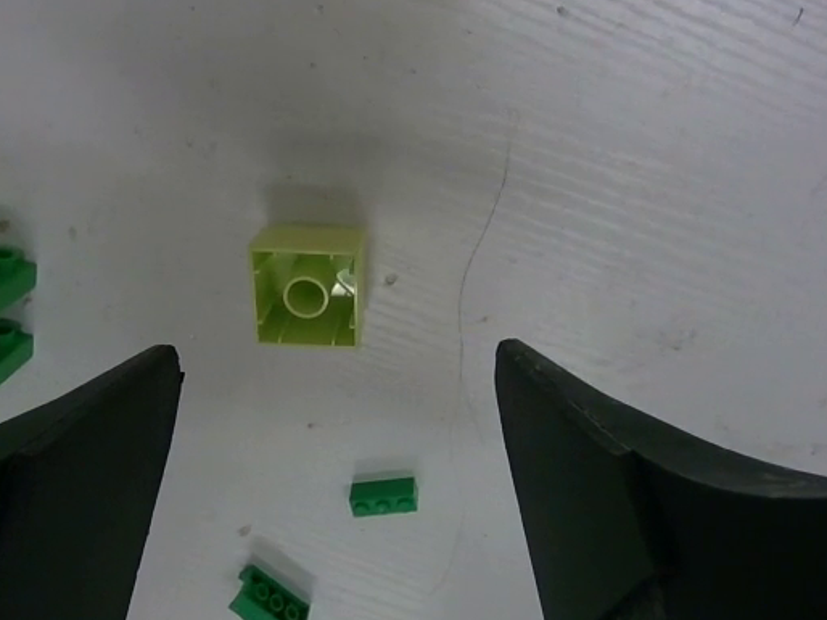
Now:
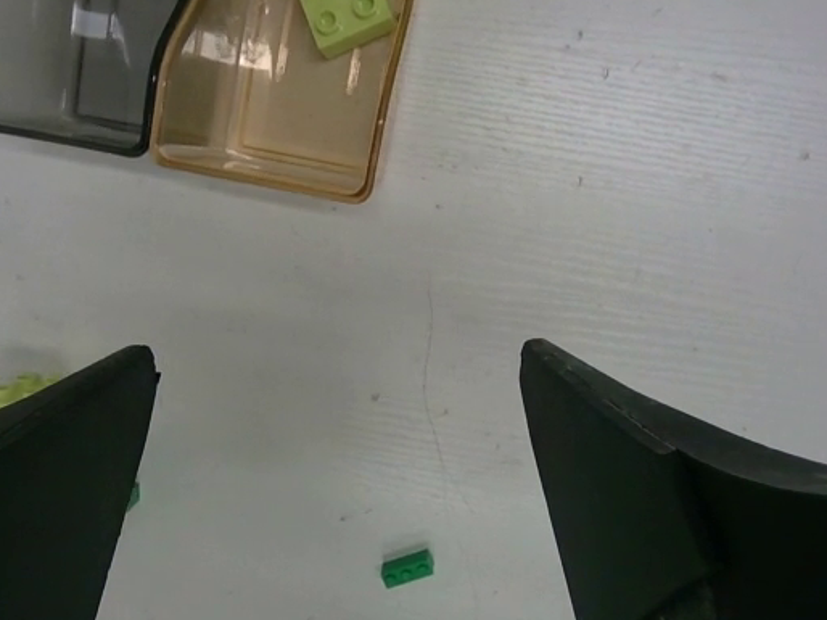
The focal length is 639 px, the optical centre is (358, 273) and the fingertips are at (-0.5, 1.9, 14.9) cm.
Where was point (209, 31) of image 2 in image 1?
out of view
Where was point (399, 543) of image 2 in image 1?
[379, 464]
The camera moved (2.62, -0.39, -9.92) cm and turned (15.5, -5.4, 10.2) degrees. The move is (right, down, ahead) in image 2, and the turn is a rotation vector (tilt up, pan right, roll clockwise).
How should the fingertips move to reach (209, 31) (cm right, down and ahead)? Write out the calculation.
Same point in image 1: out of view, so can't triangulate
Depth by eye ~ 25.3 cm
Right of the camera = (x - centre x) * depth / focal length = (209 - 358) * 25.3 / 639 = -5.9 cm
Down from the camera = (y - centre y) * depth / focal length = (31 - 273) * 25.3 / 639 = -9.6 cm
Offset = (right, down, depth) - fingertips = (-5.9, -9.6, 25.3) - (-0.5, 1.9, 14.9) = (-5.4, -11.5, 10.4) cm
If I closed now, would that point be between the fingertips? no
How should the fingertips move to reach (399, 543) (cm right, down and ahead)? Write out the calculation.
Same point in image 1: (379, 464)
Lens distortion: small
With the camera's turn undone = (379, 464) rotated by (-15.5, 5.4, -10.2) degrees = (502, 663)
Parallax in y = 663 - 543 = 120 px
Pixels from centre = 663 - 273 = 390 px
Depth = (focal length * move down - pixels from centre * move ahead) / parallax = (639 * (-0.39) - 390 * (-9.92)) / 120 = (-249.21 - (-3868.8)) / 120 = 3619.59 / 120 = 30.2 cm
Right of the camera = (x - centre x) * depth / focal length = (399 - 358) * 30.2 / 639 = 1.9 cm
Down from the camera = (y - centre y) * depth / focal length = (543 - 273) * 30.2 / 639 = 12.8 cm
Offset = (right, down, depth) - fingertips = (1.9, 12.8, 30.2) - (-0.5, 1.9, 14.9) = (2.4, 10.9, 15.3) cm
If I closed now, would that point be between the fingertips? no
